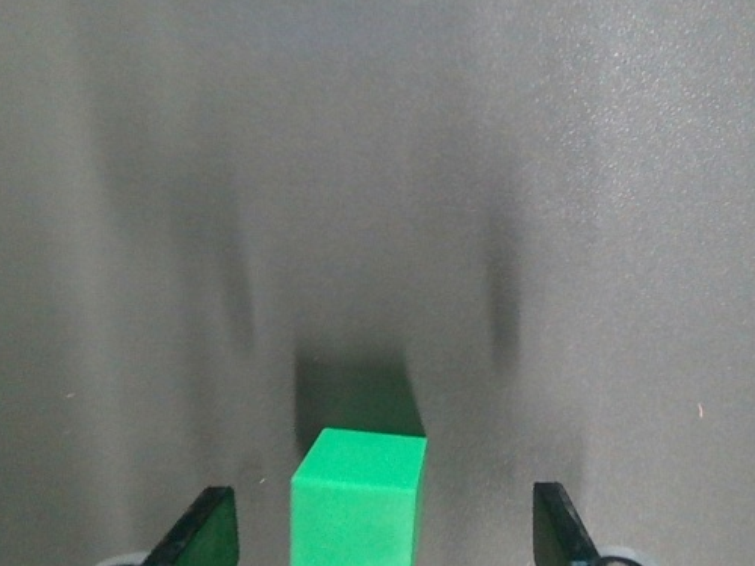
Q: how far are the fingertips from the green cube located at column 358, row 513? approx. 0.9 cm
